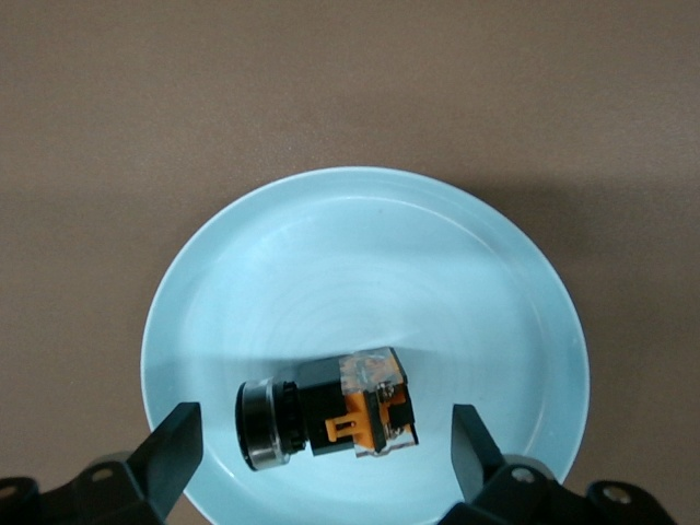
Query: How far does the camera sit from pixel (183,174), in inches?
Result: Around 7.3 in.
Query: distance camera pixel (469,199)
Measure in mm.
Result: Roughly 158 mm from the viewpoint.
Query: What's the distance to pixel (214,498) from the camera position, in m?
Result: The depth is 0.197 m.
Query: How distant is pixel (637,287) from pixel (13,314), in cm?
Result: Just about 28.7 cm.
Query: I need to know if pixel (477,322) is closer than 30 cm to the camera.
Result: Yes.
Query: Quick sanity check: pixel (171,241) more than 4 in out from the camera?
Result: Yes.
